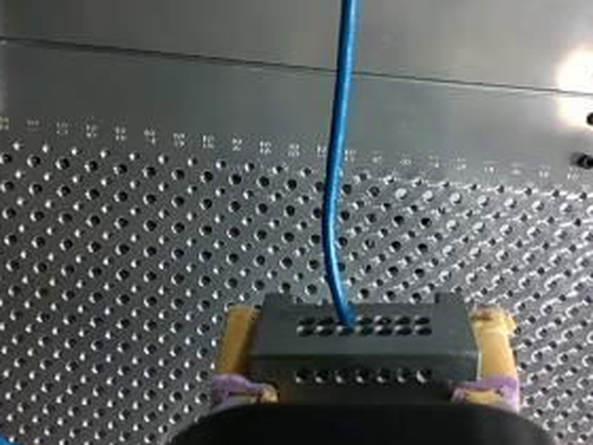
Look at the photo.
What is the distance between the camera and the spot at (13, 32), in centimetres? about 43.6 centimetres
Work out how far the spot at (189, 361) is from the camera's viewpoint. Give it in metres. about 0.500 metres
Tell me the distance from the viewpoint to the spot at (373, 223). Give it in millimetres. about 455 millimetres
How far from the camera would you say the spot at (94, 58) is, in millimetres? about 437 millimetres
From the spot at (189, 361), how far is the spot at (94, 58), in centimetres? about 22.9 centimetres
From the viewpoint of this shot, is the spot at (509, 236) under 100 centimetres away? yes
